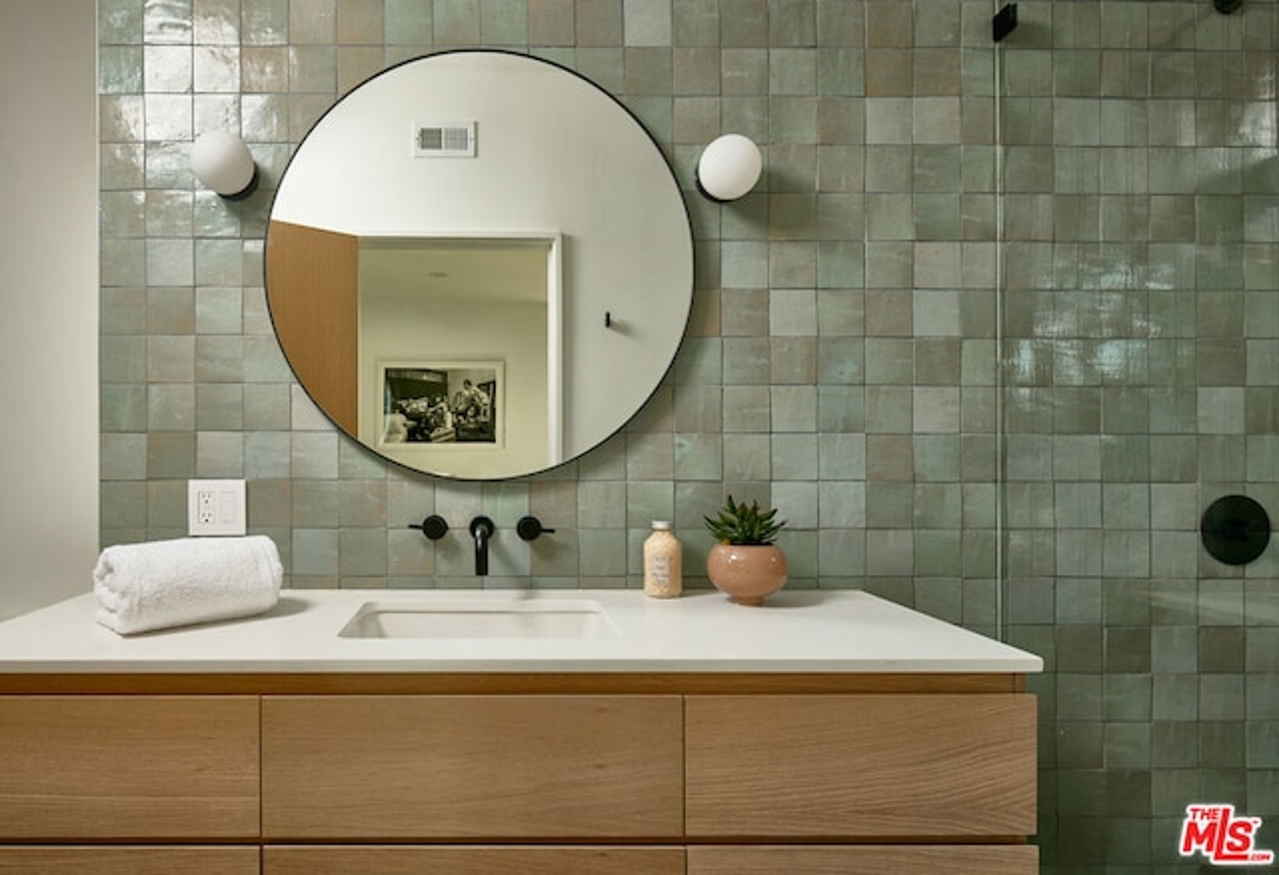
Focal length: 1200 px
Distance to the surface at (672, 98) exceeds distance to the drawer front at (474, 768) by how much?

Approximately 63 cm

What's the camera depth reading for the round wall mirror at (478, 266)?

Approximately 244 cm

Is the white sink basin at (480, 620) nearer to the point the photo was taken from than the rolled white towel at (186, 582)?

No

